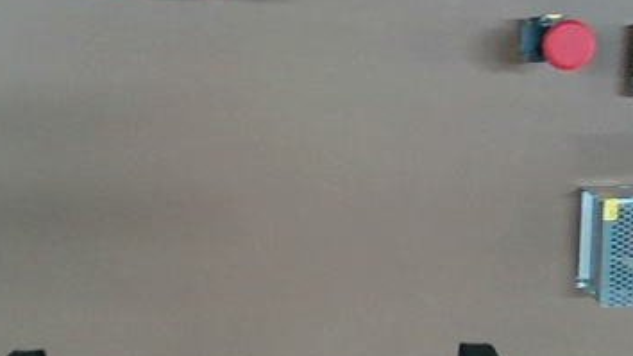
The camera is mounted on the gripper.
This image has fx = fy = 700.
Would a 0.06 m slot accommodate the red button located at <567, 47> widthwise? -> Yes
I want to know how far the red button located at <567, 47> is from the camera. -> About 0.524 m
